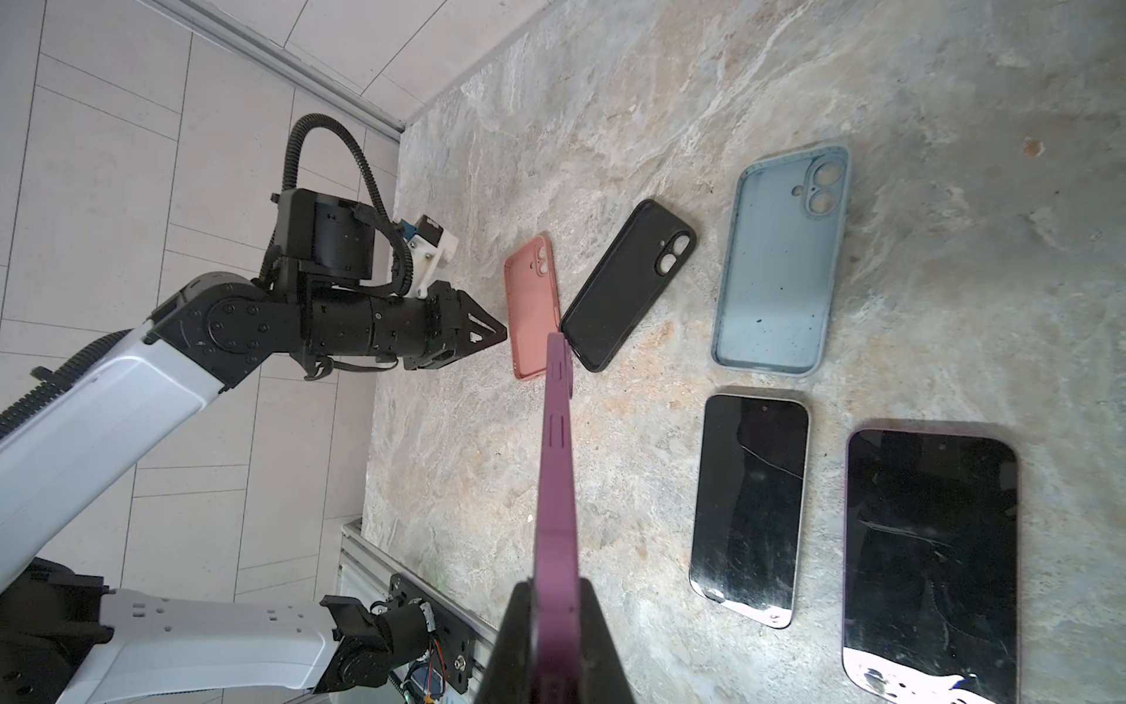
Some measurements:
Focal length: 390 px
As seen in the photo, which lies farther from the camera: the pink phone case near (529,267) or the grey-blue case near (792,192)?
pink phone case
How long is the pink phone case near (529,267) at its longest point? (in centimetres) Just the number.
15.5
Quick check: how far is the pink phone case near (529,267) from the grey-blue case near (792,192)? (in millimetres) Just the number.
272
